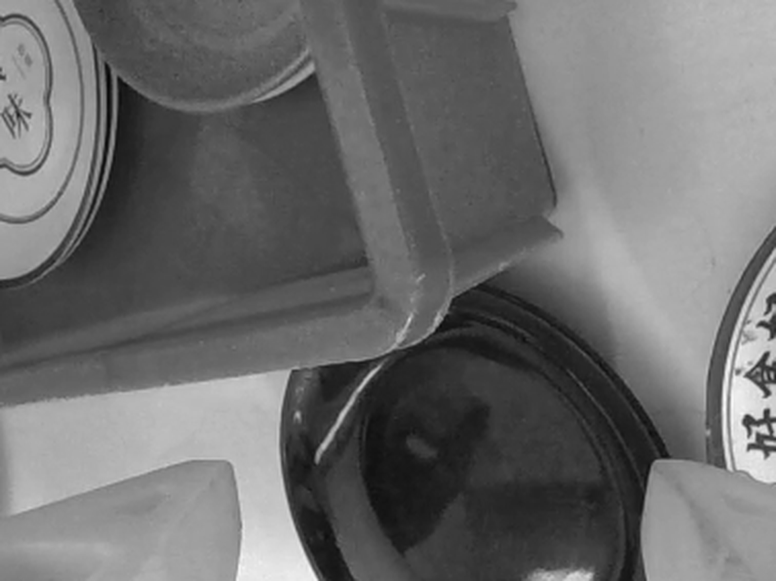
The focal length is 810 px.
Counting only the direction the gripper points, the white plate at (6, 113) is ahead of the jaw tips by 0.27 metres.
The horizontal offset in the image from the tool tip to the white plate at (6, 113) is 0.19 metres to the left.
